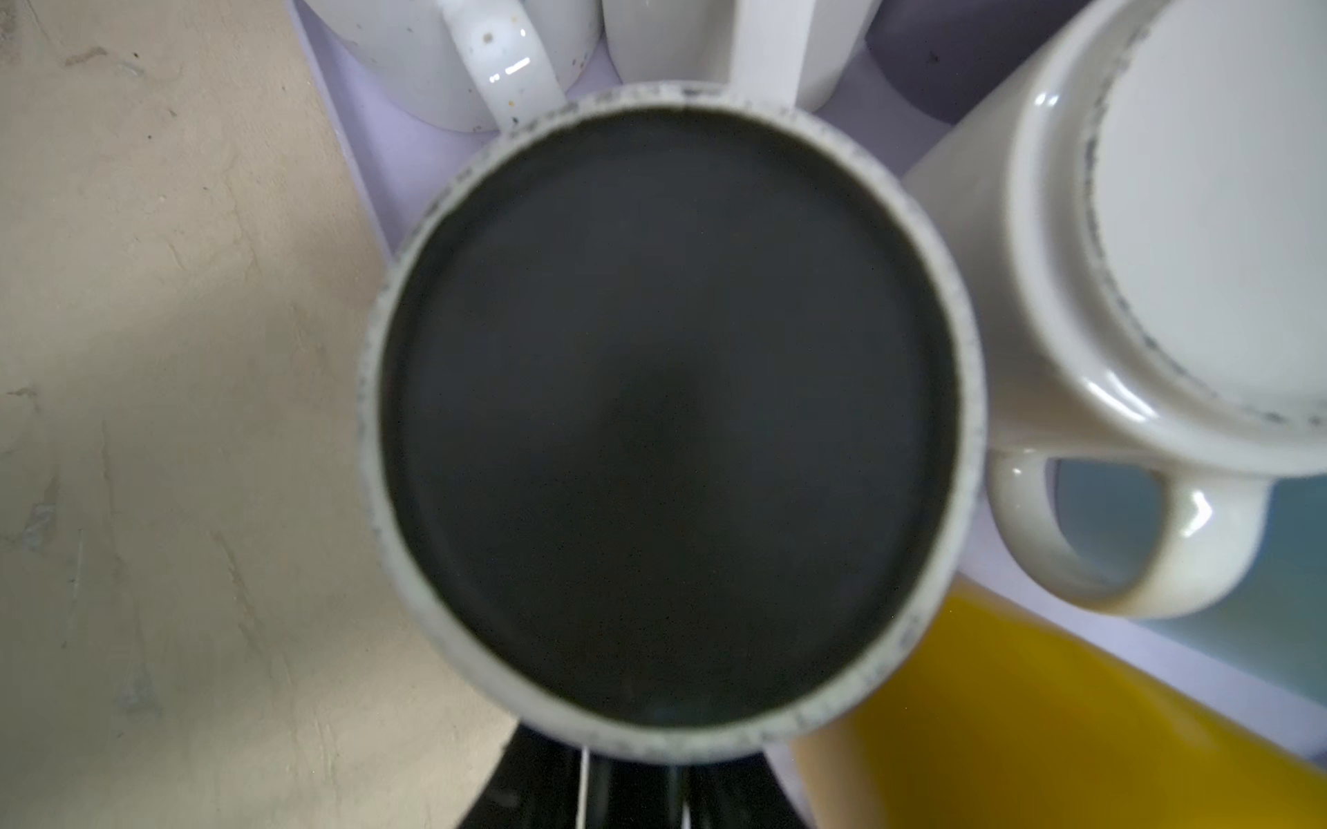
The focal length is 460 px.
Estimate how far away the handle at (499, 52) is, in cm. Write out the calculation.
Real size ≈ 1.7 cm
Edge pixels: (466, 68), (538, 35)
Size in the image = √((538 − 466)² + (68 − 35)²) = 79 px
Distance from the camera = focal length × real size / size in the image = 460 × 1.7 / 79 = 9.9 cm
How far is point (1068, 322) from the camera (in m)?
0.07
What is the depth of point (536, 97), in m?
0.11
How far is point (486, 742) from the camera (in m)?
0.16
